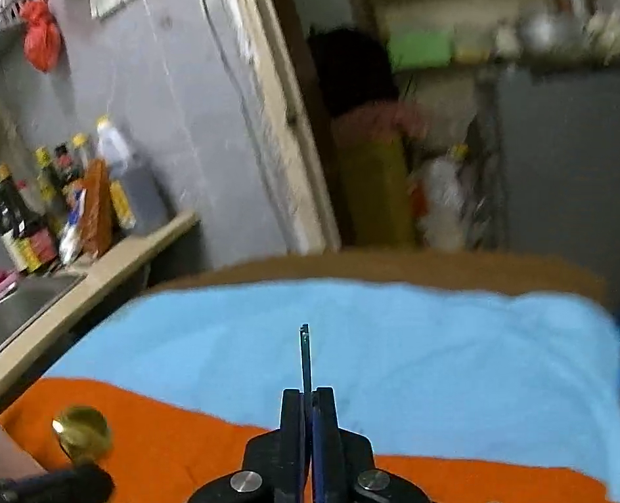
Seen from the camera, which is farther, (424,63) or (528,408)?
(424,63)

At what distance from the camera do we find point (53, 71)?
2.473 feet

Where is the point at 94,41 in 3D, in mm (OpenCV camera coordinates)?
(-444, -458, 679)

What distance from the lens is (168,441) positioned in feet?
0.832

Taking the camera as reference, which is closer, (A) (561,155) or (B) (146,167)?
(B) (146,167)

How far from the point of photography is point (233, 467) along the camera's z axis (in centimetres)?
22.6

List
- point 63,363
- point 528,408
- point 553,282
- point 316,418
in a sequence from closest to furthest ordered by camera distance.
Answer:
point 316,418 → point 528,408 → point 553,282 → point 63,363

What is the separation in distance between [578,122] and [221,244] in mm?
858

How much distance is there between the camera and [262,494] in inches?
2.70

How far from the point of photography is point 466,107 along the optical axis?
167.7cm

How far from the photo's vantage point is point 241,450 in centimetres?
23.7

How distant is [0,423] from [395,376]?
0.401 metres

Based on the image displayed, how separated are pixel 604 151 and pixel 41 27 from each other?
1303mm

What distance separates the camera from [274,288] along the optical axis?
1.247ft

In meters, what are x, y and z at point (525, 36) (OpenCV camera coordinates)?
(0.654, -0.677, 0.978)

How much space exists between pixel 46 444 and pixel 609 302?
50.1 centimetres

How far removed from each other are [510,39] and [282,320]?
166.3cm

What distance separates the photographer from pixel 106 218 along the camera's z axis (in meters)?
0.729

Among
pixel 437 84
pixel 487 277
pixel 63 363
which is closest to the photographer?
pixel 487 277

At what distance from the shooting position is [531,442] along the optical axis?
0.608 ft

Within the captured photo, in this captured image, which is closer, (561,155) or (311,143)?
(311,143)

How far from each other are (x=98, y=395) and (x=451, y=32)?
74.87 inches

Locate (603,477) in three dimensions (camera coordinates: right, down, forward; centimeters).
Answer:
(17.1, 12.3, 15.8)
